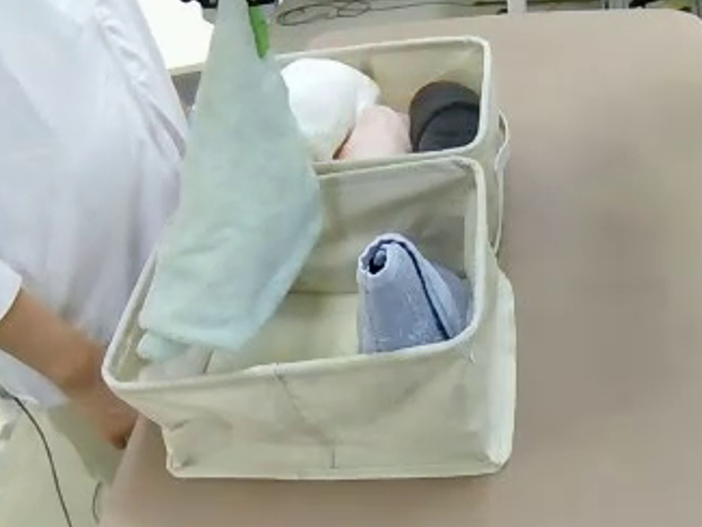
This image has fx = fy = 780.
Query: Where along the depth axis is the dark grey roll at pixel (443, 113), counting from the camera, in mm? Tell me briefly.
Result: 770 mm or so.
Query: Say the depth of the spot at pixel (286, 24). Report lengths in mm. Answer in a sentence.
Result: It's 3907 mm away.
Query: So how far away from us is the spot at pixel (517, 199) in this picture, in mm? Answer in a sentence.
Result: The depth is 788 mm.
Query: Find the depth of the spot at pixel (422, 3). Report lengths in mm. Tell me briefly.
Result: Estimated at 3750 mm.
